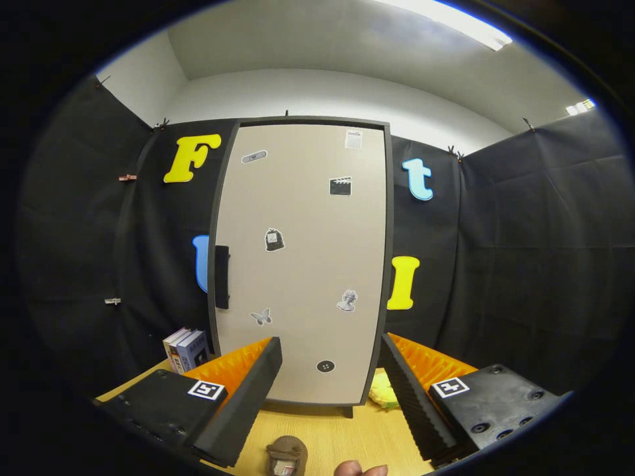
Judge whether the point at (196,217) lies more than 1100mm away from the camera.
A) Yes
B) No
B
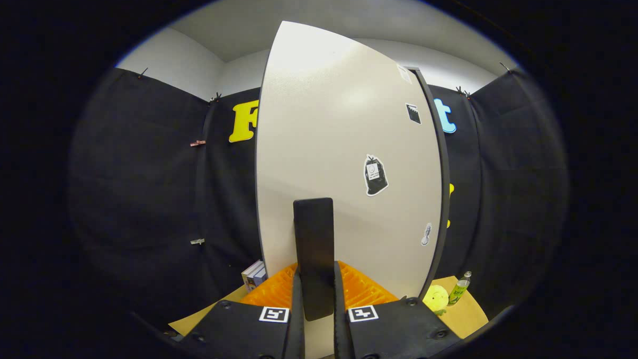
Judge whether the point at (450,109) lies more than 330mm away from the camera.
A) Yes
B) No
A
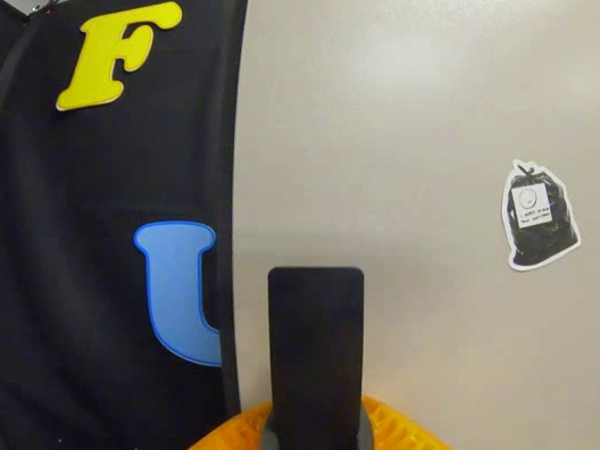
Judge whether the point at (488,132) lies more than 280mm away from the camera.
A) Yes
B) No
B
